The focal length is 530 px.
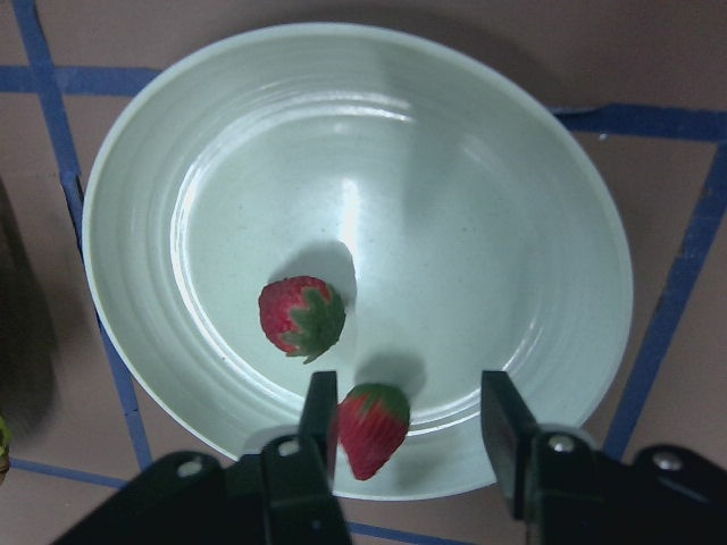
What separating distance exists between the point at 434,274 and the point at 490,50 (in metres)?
0.079

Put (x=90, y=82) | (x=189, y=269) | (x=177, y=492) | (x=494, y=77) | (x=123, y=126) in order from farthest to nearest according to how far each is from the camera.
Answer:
1. (x=189, y=269)
2. (x=90, y=82)
3. (x=123, y=126)
4. (x=494, y=77)
5. (x=177, y=492)

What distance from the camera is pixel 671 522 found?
0.310ft

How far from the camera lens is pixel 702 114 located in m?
0.162

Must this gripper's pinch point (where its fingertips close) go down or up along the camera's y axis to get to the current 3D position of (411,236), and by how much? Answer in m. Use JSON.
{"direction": "up", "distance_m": 0.051}

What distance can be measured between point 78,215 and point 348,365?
12.9 cm

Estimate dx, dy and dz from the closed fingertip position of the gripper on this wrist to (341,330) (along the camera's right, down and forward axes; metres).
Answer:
(-0.024, -0.015, 0.047)

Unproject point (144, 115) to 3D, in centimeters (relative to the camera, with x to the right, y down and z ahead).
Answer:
(-7.2, -4.9, 16.7)

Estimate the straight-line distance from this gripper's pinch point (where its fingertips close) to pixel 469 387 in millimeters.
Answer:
69

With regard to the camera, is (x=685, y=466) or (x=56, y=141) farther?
(x=56, y=141)

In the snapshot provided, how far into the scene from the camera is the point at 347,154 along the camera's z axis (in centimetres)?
18.1

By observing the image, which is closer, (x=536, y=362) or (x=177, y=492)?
(x=177, y=492)

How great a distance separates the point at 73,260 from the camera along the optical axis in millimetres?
235

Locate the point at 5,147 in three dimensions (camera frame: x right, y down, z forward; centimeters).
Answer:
(-14.6, -4.9, 21.0)

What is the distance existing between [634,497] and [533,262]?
10.0 cm

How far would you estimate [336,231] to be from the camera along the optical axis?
19.8 centimetres

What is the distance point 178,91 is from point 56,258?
120 mm

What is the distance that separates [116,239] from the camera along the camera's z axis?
0.198 metres

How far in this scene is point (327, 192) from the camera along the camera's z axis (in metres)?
0.190

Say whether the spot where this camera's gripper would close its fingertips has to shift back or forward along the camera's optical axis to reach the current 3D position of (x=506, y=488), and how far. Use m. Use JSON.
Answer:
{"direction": "back", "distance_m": 0.028}

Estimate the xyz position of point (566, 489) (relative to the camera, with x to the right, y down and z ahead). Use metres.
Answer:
(0.033, 0.037, 0.090)

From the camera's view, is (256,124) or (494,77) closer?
(494,77)

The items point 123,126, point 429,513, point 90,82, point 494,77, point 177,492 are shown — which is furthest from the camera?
point 429,513

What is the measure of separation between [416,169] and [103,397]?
0.210m

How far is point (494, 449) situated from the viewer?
14.3 centimetres

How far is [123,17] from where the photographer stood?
176 mm

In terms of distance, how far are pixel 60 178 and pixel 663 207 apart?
0.227 metres
